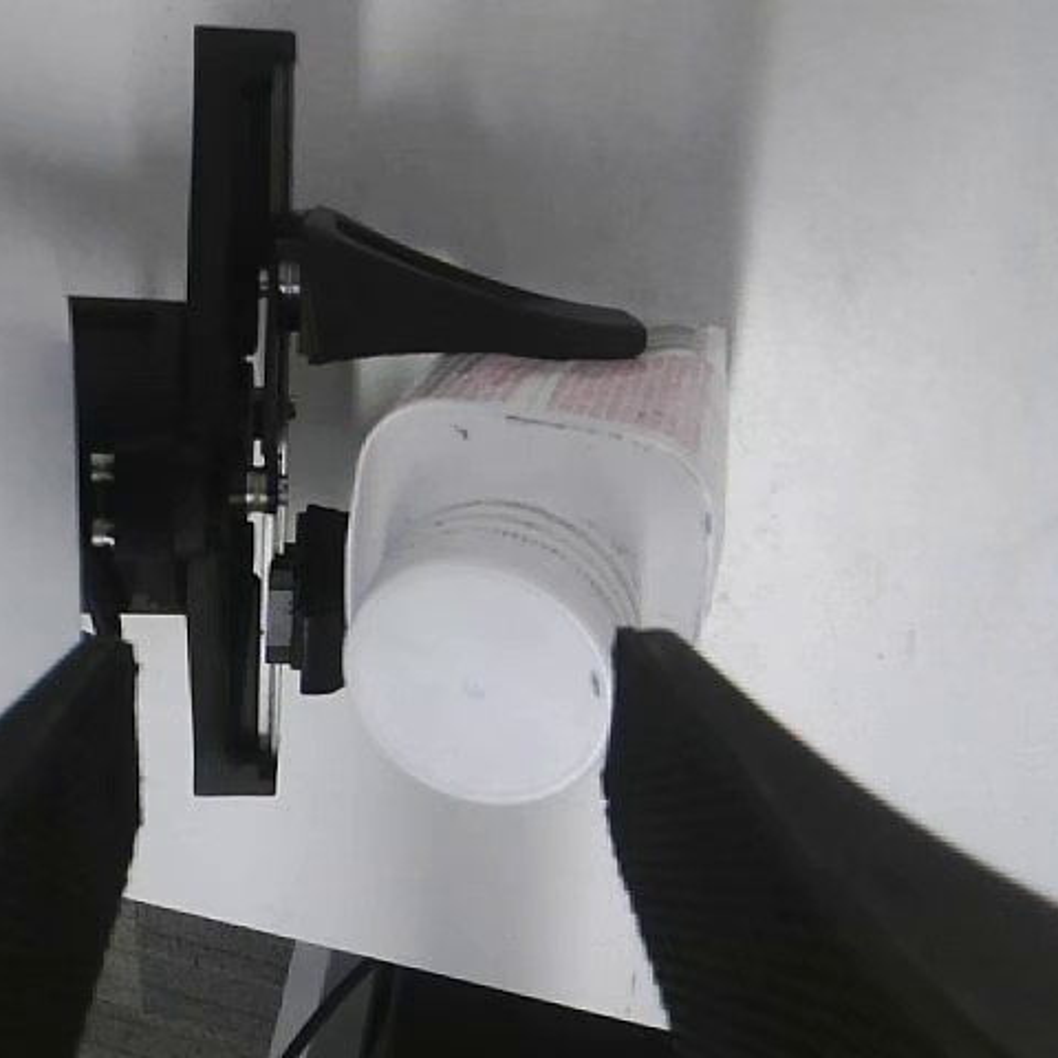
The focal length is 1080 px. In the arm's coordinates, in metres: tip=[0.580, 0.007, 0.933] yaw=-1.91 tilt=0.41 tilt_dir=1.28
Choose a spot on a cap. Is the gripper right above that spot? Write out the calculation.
Cap: at (472, 673)
Spot straight below the gripper: (454, 593)
Error right in the picture ≈ 0.004 m
Error up in the picture ≈ -0.011 m
Picture right, in the arm's axes = (cos(yaw), sin(yaw)) = (cos(-1.91), sin(-1.91)) = (-0.333, -0.943)
Picture up, in the arm's axes = (-sin(yaw), cos(yaw)) = (0.943, -0.333)
Move = error right × picture right + error up × picture up = 0.004 × (-0.333, -0.943) + (-0.011) × (0.943, -0.333) = (-0.012, 0.000) m
Goal = tip + move = (0.580, 0.007) + (-0.012, 0.000) = (0.568, 0.007) m
Distance to move = √((-0.012)² + 0.000²) = 0.012 m
Lined up (within 0.02 m)? 0.012 < 0.02, so yes
